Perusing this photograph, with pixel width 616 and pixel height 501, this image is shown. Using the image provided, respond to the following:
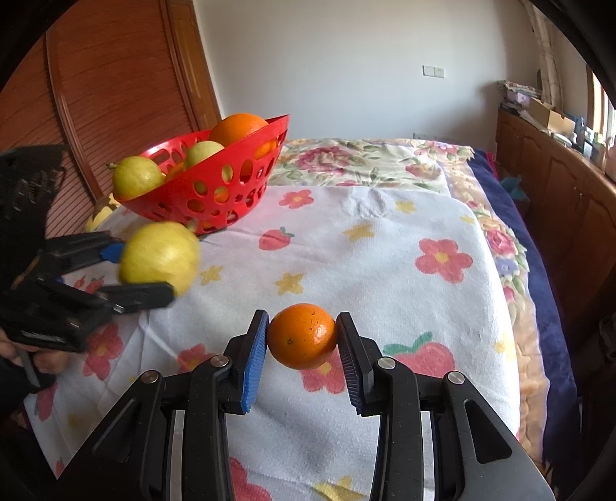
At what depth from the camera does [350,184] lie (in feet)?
2.700

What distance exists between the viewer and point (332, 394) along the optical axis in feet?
0.399

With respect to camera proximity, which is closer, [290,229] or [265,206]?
[290,229]

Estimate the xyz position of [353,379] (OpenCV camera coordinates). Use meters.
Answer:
(0.019, 0.045, 0.077)

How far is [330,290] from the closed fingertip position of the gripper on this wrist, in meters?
0.056

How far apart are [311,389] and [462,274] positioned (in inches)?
5.77

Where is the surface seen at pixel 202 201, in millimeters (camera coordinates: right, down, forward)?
(-90, -49, 200)

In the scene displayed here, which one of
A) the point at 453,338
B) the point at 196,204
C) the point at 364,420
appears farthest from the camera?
the point at 196,204

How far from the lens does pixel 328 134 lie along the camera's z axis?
6.214 feet

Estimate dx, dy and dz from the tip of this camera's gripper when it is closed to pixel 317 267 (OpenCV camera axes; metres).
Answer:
(0.012, -0.026, 0.070)

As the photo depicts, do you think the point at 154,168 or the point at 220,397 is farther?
the point at 154,168

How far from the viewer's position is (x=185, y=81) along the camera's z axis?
920 millimetres

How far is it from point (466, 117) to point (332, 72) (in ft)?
3.778

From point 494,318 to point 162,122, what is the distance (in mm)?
1332

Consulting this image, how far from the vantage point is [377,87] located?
1454 millimetres

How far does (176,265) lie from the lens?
0.453ft

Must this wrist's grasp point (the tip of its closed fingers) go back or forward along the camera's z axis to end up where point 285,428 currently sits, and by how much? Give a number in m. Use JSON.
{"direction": "back", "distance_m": 0.020}

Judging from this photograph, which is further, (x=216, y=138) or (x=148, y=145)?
(x=148, y=145)

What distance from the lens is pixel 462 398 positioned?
0.052 metres

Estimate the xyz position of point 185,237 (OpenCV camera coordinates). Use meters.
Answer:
(-0.080, -0.012, 0.150)

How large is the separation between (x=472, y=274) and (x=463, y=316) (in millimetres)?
45

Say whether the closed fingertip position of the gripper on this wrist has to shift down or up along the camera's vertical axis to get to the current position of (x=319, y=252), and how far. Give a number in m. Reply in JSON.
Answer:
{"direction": "up", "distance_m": 0.039}

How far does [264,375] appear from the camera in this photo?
13.7 centimetres

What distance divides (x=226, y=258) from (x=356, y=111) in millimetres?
1941

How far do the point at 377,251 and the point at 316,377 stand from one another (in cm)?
11.9

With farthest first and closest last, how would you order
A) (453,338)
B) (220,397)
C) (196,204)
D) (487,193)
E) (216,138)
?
(487,193)
(216,138)
(196,204)
(453,338)
(220,397)

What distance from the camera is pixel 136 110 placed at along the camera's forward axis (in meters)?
0.730
